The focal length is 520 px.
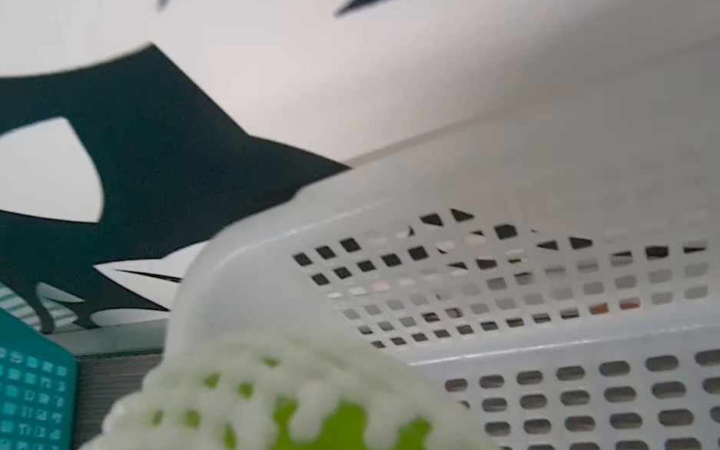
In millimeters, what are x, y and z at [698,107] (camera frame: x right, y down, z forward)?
(84, -27, 142)

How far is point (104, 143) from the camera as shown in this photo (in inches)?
7.41

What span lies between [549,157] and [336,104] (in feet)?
0.210

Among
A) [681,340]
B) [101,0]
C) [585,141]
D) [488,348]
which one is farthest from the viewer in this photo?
[488,348]

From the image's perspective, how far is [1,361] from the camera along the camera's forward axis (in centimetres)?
29.7

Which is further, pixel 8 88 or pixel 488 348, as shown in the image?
pixel 488 348

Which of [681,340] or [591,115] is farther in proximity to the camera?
[681,340]

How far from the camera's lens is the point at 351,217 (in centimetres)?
17.8

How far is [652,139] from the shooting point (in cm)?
14.9

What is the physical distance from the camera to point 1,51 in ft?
0.491

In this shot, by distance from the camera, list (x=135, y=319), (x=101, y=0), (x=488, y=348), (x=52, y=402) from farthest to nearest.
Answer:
(x=135, y=319)
(x=52, y=402)
(x=488, y=348)
(x=101, y=0)

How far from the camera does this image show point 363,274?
20.1 cm

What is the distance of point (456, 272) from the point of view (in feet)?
0.646

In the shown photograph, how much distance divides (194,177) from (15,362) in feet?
0.694

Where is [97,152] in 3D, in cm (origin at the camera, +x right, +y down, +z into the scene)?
(-10.3, -2.6, 19.4)

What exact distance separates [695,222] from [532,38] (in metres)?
0.080

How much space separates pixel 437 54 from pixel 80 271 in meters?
0.260

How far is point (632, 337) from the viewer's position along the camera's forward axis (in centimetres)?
21.2

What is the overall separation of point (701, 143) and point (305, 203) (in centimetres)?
11.6

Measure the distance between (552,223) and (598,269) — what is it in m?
0.031

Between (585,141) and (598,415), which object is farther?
(598,415)

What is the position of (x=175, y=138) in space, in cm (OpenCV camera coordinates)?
(-6.8, -2.9, 18.3)

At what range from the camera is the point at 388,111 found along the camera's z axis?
16.4 cm
